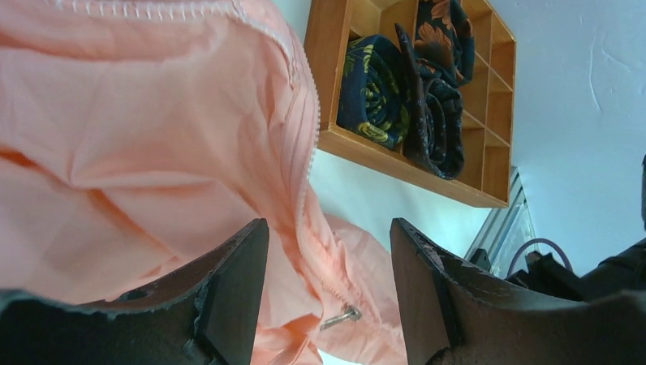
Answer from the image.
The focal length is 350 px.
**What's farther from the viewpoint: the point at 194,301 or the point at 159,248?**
point at 159,248

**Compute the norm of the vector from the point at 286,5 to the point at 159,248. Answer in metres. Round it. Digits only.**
0.22

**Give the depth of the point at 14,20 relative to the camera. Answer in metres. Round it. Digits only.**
0.15

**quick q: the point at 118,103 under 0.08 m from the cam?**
No

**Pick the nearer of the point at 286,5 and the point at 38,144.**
point at 38,144

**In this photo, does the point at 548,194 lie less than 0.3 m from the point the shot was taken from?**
No

